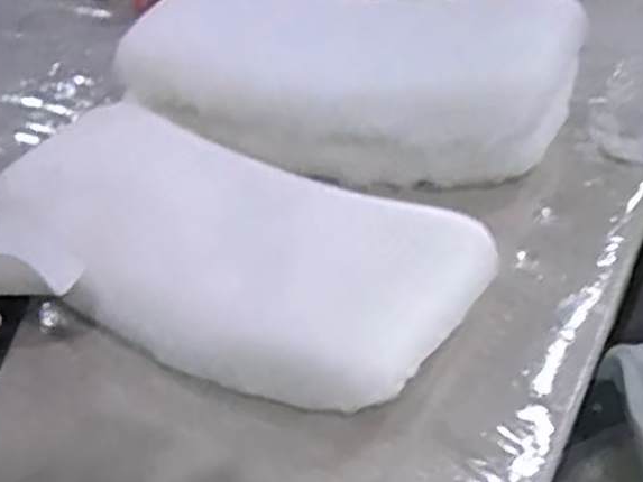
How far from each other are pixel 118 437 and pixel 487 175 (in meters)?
0.406

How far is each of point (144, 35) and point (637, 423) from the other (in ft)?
2.650

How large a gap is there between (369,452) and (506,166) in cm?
31.6

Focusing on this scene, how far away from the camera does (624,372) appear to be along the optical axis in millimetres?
1255

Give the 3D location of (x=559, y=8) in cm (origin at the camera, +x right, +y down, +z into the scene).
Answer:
(23.1, -22.7, 86.4)

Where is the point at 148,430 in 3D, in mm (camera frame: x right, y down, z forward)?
(-131, 144, 661)

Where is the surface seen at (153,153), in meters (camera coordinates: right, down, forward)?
(-0.152, -0.080, 0.788)

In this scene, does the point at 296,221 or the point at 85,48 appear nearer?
the point at 296,221

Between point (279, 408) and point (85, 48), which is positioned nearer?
point (279, 408)

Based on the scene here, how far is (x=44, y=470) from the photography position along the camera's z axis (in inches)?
25.28

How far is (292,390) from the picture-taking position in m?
0.661

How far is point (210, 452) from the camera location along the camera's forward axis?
2.109 feet

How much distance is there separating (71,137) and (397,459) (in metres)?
0.448

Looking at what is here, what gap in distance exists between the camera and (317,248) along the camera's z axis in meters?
0.714

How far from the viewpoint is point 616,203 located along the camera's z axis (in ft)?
2.921

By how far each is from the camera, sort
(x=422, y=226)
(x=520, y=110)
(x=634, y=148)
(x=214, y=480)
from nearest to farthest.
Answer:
(x=214, y=480), (x=422, y=226), (x=520, y=110), (x=634, y=148)

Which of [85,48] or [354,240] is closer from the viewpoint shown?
[354,240]

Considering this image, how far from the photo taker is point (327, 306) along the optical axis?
68.1cm

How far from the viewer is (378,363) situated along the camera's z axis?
636mm

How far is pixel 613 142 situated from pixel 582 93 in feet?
0.337

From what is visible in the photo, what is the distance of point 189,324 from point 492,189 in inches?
12.58

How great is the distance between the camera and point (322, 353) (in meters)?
0.664

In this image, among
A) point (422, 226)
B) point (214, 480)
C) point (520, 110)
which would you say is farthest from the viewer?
point (520, 110)
